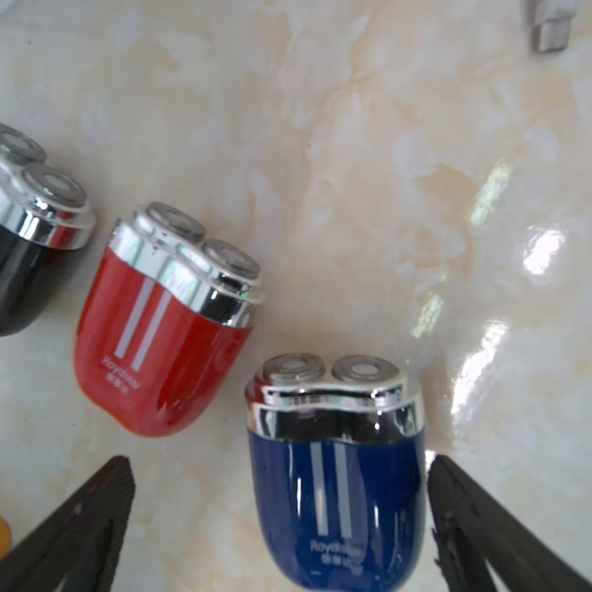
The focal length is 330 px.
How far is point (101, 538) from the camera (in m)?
0.083
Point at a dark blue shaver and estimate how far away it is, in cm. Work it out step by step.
Position in the image: (337, 426)
Edges: (253, 472), (423, 472)
Size in pixels = 423 - 253 = 170 px
True size ≈ 5.1 cm
Depth = focal length × true size / size in pixels = 330 × 5.1 / 170 = 9.9 cm
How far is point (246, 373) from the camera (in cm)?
13.4
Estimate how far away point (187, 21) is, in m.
0.124
